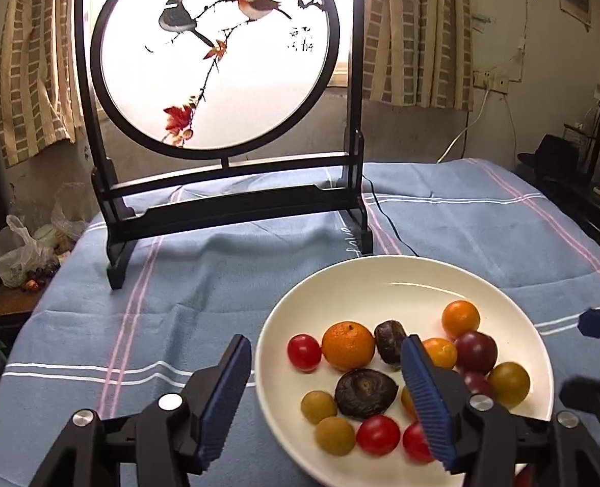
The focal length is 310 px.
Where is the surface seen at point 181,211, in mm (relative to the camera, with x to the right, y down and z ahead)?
(-160, -44, 403)

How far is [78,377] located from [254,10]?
43.3cm

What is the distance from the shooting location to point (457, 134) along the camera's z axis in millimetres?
1054

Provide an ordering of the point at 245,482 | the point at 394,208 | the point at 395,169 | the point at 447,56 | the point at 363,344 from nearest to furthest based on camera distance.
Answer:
the point at 245,482, the point at 363,344, the point at 394,208, the point at 395,169, the point at 447,56

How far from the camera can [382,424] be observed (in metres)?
0.18

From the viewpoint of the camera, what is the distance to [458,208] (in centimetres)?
49.0

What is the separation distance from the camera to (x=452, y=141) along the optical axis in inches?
42.14

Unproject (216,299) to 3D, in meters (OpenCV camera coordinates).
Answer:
(-0.092, 0.061, 0.332)

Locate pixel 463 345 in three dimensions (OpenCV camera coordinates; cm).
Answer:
(12.9, 8.0, 21.5)

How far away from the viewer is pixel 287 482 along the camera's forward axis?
0.17m

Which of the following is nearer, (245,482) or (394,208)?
(245,482)

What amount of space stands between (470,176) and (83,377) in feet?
2.47

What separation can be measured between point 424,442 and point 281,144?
3.392 ft

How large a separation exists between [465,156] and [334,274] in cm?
106.1

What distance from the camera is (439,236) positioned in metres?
0.42

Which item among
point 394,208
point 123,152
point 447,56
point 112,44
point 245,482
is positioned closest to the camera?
point 245,482

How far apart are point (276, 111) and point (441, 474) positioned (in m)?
0.40

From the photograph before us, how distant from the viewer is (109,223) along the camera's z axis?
0.36 metres

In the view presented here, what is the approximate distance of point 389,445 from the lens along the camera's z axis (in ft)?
0.55

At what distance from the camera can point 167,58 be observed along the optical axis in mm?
292

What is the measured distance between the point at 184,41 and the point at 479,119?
114.7cm

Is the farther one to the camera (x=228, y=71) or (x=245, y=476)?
(x=228, y=71)
